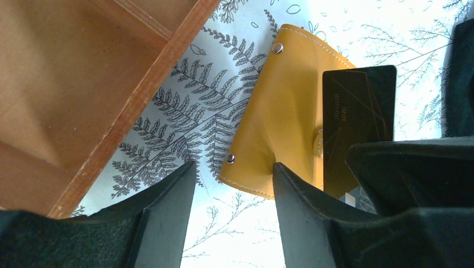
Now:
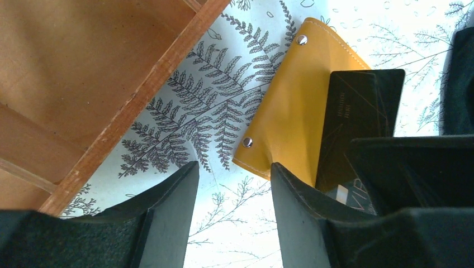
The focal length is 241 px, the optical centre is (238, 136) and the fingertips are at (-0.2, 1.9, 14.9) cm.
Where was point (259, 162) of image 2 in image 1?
[246, 175]
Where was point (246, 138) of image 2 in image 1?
[229, 154]
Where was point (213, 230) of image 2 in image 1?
[209, 243]
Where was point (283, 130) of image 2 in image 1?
[274, 138]
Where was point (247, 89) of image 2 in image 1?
[236, 102]
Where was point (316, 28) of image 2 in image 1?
[294, 35]
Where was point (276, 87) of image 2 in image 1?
[259, 96]
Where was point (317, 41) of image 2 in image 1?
[297, 47]
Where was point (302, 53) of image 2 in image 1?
[283, 61]
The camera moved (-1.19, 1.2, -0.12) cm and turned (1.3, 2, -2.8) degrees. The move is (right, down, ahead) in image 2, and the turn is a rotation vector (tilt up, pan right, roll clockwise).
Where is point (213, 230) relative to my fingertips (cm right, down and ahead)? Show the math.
Match in image 1: (209, 243)
Lens distortion: small
With the camera's turn undone = (209, 243) rotated by (-1.3, -2, 2.8) degrees = (195, 248)
Disparity in x = 195 − 213 = -18 px
Pixels from centre = 195 − 238 = -43 px
Depth = (focal length × move right − pixels from centre × move ahead) / disparity = (241 × (-1.19) − (-43) × (-0.12)) / (-18) = (-286.79 − 5.16) / (-18) = -291.95 / (-18) = 16.2 cm
Right of the camera = (x − centre x) × depth / focal length = (213 − 238) × 16.2 / 241 = -1.7 cm
Down from the camera = (y − centre y) × depth / focal length = (230 − 136) × 16.2 / 241 = 6.3 cm
Offset = (right, down, depth) − fingertips = (-1.7, 6.3, 16.2) − (-0.2, 1.9, 14.9) = (-1.5, 4.4, 1.3) cm
If I closed now, would that point be between the fingertips? no
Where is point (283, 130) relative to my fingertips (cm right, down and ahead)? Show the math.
Match in image 1: (274, 138)
Lens distortion: small
With the camera's turn undone = (274, 138) rotated by (-1.3, -2, 2.8) degrees = (265, 145)
Disparity in x = 265 − 283 = -18 px
Pixels from centre = 265 − 238 = 27 px
Depth = (focal length × move right − pixels from centre × move ahead) / disparity = (241 × (-1.19) − 27 × (-0.12)) / (-18) = (-286.79 − (-3.24)) / (-18) = -283.55 / (-18) = 15.8 cm
Right of the camera = (x − centre x) × depth / focal length = (283 − 238) × 15.8 / 241 = 3.0 cm
Down from the camera = (y − centre y) × depth / focal length = (130 − 136) × 15.8 / 241 = -0.4 cm
Offset = (right, down, depth) − fingertips = (3.0, -0.4, 15.8) − (-0.2, 1.9, 14.9) = (3.2, -2.3, 0.9) cm
If I closed now, would that point be between the fingertips? no
